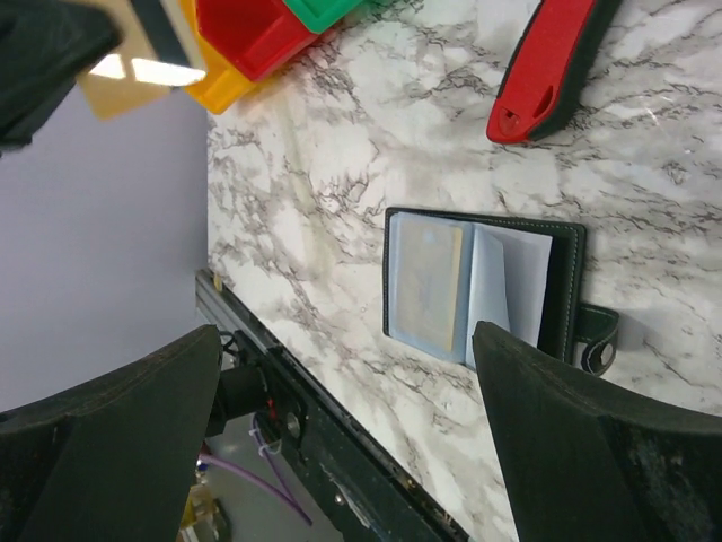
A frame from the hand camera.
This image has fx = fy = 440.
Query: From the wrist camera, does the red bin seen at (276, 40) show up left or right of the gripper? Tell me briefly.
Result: Left, I think.
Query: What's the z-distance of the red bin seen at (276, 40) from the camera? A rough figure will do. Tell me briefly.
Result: 37 centimeters or so.
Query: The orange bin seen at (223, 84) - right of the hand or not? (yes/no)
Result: No.
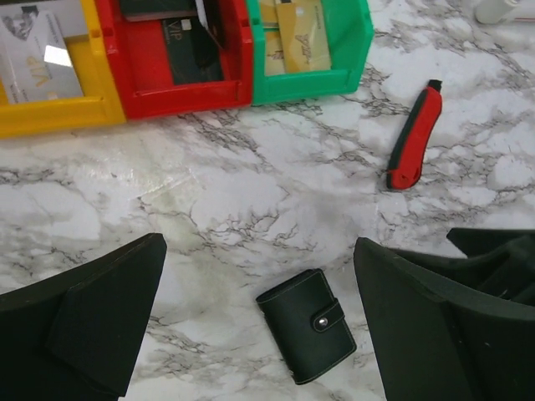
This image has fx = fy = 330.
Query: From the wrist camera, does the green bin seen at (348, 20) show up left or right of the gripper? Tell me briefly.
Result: Right, I think.
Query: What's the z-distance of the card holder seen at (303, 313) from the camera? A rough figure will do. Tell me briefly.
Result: 34 centimeters or so.
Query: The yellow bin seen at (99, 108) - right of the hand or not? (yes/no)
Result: No.
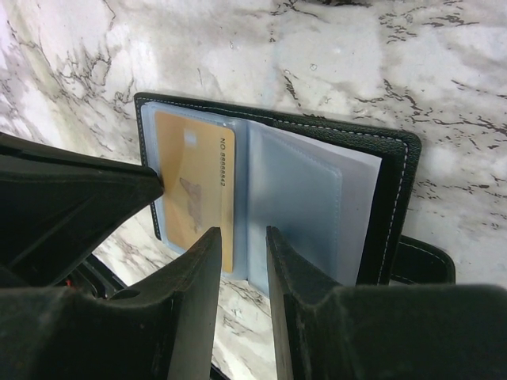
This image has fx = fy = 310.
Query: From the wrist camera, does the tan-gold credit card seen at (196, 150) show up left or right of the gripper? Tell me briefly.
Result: Left, I think.
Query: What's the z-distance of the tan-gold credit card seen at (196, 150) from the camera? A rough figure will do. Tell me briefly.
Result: 16 centimeters or so.
